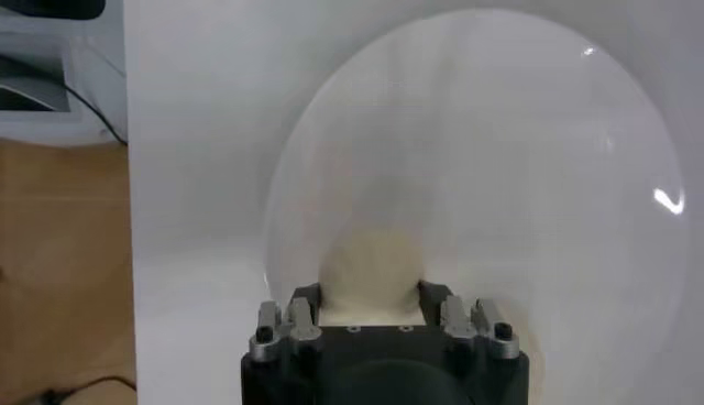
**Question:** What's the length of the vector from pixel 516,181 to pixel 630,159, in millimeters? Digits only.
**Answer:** 90

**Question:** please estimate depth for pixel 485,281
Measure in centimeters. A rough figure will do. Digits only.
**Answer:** 27

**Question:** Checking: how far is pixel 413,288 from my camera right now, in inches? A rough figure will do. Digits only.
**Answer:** 9

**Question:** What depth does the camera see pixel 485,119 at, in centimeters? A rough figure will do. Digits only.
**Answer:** 26

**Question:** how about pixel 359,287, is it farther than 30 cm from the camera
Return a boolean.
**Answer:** false

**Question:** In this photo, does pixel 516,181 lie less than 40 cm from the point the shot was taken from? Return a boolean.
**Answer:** true

